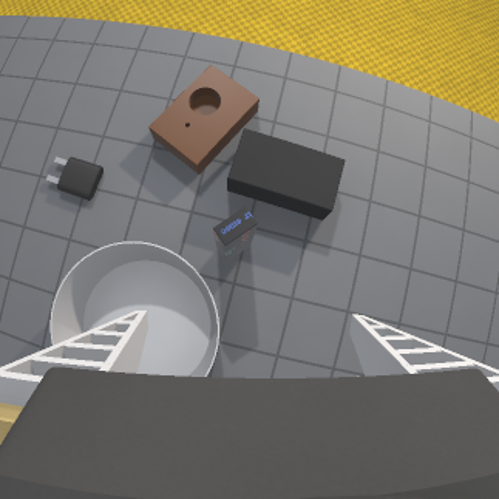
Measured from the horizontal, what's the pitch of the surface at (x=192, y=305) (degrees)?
0
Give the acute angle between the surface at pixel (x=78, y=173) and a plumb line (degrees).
90
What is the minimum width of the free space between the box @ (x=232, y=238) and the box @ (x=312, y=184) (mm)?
37
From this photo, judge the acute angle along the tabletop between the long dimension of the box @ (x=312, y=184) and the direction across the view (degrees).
17
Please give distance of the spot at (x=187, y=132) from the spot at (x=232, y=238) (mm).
153
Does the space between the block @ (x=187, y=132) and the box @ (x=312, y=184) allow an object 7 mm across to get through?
yes
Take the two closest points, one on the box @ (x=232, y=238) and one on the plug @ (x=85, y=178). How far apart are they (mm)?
144
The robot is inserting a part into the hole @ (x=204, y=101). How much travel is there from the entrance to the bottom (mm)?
17
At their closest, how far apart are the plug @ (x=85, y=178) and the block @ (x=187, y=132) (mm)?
62
